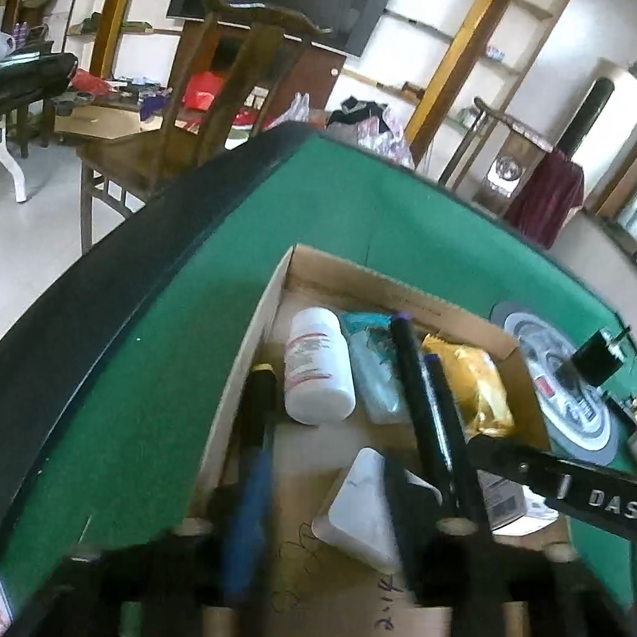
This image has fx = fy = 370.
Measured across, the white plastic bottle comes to 1.2 inches.
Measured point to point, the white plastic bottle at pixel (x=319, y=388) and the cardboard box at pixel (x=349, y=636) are 4.3 inches apart.
